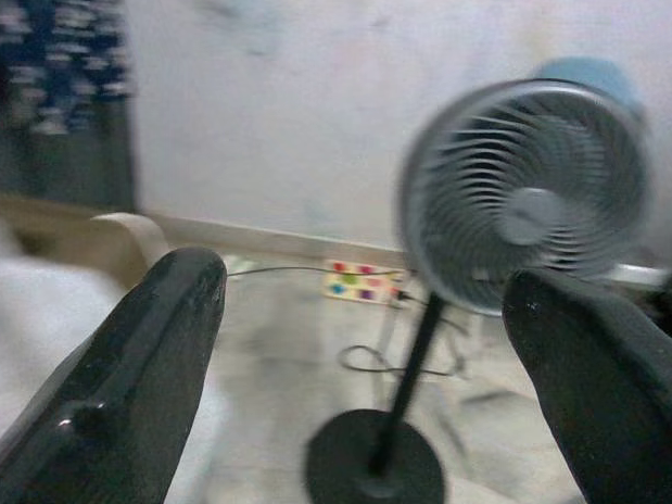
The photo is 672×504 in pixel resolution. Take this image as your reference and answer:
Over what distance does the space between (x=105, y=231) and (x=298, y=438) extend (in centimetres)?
76.3

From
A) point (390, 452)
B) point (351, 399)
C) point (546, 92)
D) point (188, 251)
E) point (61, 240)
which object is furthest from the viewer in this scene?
point (351, 399)

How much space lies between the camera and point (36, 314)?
0.17 meters

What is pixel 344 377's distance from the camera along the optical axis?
3.484ft

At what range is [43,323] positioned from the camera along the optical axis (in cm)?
17.4

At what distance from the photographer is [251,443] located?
2.910ft

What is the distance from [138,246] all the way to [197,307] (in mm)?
213

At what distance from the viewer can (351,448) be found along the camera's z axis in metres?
0.89

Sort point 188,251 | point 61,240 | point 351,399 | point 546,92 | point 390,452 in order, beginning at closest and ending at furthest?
point 188,251
point 61,240
point 546,92
point 390,452
point 351,399

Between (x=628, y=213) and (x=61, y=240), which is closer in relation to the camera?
(x=61, y=240)

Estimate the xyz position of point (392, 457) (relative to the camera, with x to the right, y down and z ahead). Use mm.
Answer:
(108, 394, 838)

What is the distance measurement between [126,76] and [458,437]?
107.6 centimetres

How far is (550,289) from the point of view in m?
0.09

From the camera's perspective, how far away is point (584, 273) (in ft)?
1.55

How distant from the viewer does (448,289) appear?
48.5 cm

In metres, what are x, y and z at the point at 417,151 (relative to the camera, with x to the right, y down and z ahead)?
(0.082, -0.100, 0.442)

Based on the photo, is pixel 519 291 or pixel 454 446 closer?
pixel 519 291

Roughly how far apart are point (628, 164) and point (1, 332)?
1.651 ft

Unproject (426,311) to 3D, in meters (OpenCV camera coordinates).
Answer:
(0.133, 0.088, 0.652)

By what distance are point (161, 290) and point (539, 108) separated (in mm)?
422

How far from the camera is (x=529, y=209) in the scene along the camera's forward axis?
44.0cm

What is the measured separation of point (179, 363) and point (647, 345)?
0.241ft

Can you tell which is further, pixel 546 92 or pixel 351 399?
pixel 351 399
